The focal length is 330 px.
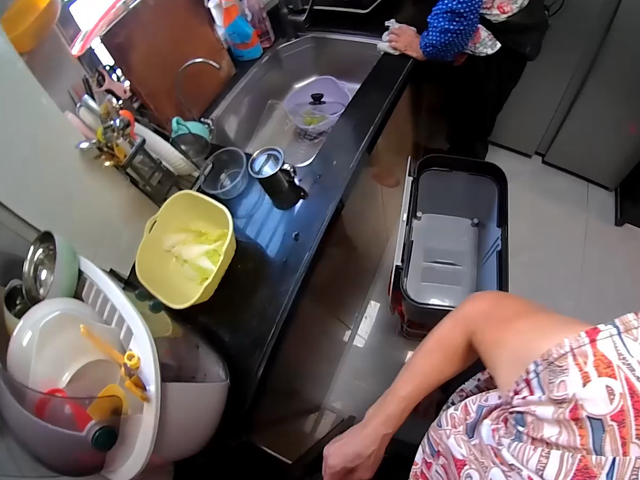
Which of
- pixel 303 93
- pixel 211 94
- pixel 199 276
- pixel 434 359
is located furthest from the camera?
pixel 303 93

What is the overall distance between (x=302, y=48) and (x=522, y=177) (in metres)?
1.217

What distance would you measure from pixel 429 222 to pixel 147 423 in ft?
2.602

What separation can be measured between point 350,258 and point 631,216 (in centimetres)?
146.5

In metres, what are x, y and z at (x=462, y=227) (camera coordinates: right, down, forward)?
(0.383, -0.032, 0.819)

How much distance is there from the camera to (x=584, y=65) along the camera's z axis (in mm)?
779

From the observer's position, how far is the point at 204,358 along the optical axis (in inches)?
21.19

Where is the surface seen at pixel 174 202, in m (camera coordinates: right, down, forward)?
(-0.310, -0.073, 0.635)

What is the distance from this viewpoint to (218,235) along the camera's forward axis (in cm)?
65.5

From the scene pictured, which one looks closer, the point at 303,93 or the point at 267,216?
the point at 303,93

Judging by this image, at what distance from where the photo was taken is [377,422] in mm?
345

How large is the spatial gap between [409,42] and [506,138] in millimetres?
971

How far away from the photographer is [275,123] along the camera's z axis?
1.003 m

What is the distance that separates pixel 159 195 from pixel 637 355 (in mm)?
767

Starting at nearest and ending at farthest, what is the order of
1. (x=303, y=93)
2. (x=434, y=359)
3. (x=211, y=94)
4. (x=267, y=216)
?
(x=434, y=359) → (x=211, y=94) → (x=303, y=93) → (x=267, y=216)

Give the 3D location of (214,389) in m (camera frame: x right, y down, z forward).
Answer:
(-0.176, 0.228, 0.454)

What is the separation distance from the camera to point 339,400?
122.5 cm

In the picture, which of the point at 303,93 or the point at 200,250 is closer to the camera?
the point at 200,250

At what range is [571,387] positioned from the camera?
123 mm

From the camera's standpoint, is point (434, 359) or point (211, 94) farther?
point (211, 94)

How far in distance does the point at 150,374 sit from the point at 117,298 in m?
0.122

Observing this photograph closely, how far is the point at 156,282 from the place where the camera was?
0.610m

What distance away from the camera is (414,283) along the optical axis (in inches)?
32.68
